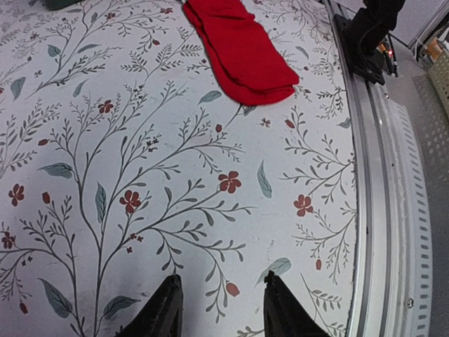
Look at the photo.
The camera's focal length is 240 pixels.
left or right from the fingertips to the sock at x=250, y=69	right
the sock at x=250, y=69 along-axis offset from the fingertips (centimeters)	18.4
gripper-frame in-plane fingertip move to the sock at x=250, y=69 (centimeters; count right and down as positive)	2.7, -7.6
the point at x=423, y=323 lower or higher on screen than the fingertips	lower
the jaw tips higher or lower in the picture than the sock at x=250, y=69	lower
